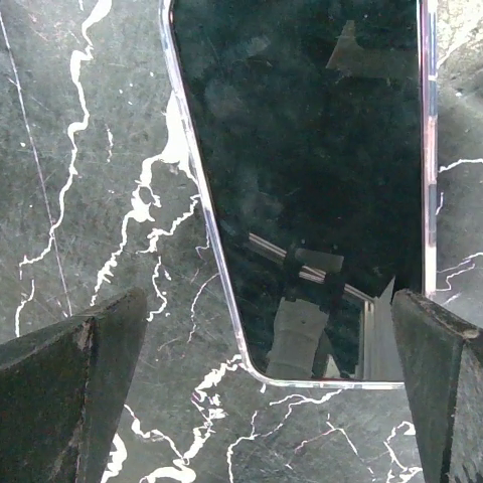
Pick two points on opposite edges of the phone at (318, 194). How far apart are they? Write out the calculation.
Actual size: about 8.0 cm
Endpoints: (201, 194), (435, 194)
Size in pixels = 435 - 201 = 234 px
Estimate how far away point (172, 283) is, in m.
0.181
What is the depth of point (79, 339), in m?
0.100
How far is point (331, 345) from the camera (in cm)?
17.6
